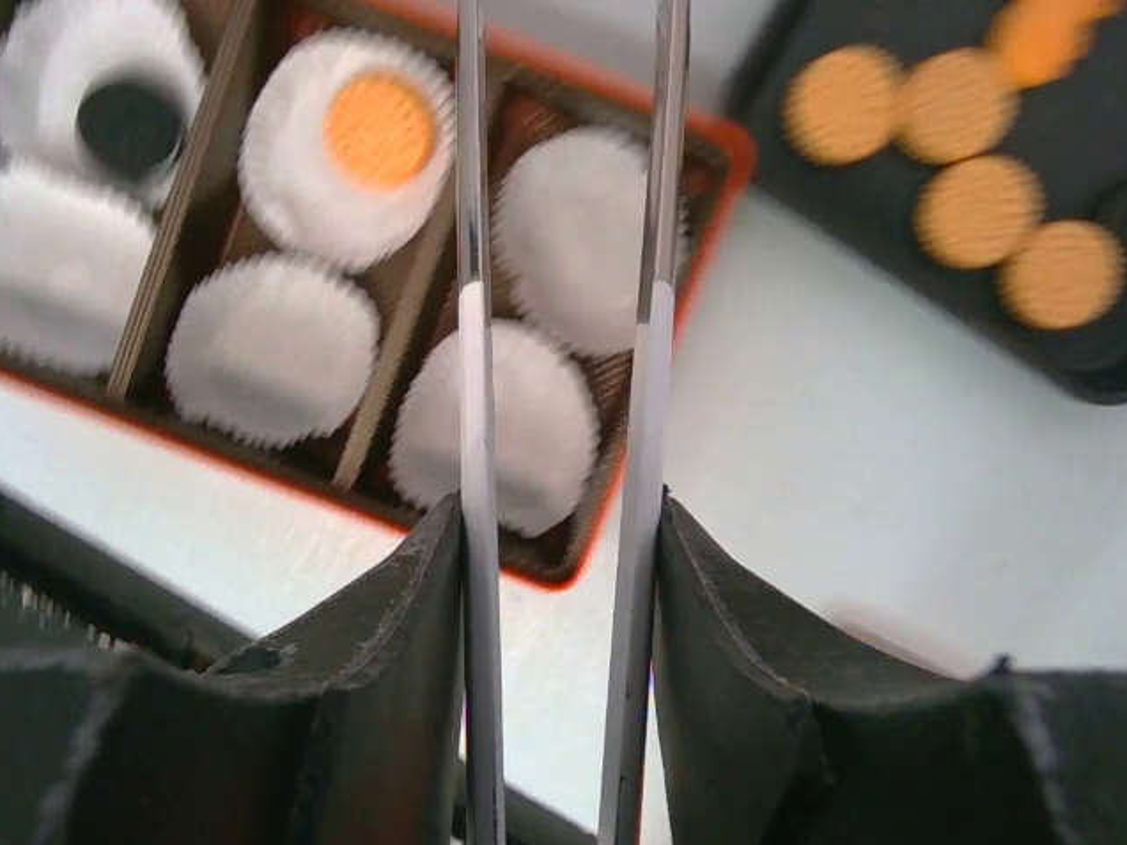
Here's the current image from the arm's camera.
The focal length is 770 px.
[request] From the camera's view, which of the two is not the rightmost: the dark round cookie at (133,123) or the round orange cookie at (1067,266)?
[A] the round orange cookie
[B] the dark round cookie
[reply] B
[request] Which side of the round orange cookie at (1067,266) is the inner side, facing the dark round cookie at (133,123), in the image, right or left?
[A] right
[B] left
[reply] B
